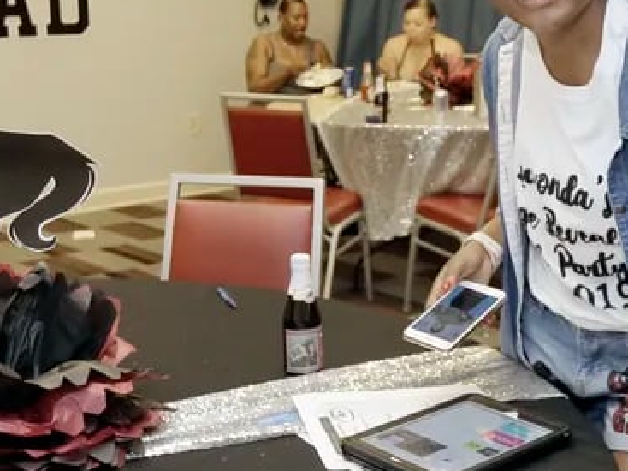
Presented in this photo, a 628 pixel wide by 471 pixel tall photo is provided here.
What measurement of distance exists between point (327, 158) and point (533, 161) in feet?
9.22

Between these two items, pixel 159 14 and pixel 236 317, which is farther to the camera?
pixel 159 14

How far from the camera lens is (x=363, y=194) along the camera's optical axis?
3.90m

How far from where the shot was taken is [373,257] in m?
4.72

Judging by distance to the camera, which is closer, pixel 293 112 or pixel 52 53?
pixel 293 112

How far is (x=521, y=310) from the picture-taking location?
4.89 feet

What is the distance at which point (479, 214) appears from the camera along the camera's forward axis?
11.8 ft

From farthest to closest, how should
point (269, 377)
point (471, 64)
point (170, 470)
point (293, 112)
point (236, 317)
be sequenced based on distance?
point (471, 64), point (293, 112), point (236, 317), point (269, 377), point (170, 470)

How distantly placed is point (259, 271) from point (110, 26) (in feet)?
12.9

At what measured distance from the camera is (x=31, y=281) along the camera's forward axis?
126cm

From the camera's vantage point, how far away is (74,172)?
1.20m

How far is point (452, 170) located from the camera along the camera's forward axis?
12.4ft

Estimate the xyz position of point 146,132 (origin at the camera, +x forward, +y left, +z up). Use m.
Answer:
(5.96, 0.97, 0.60)

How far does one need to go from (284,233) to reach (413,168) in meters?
1.76

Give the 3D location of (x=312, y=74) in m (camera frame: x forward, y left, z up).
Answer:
(5.33, 0.01, 0.85)

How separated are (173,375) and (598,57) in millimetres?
719

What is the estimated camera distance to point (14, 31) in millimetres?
5357

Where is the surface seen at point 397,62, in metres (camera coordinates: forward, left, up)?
(5.13, -0.43, 0.89)

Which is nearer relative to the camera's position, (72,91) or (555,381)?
(555,381)

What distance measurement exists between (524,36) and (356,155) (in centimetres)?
241

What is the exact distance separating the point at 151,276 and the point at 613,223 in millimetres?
3187

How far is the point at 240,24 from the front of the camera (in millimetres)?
6252

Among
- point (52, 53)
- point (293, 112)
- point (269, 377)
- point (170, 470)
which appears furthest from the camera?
point (52, 53)
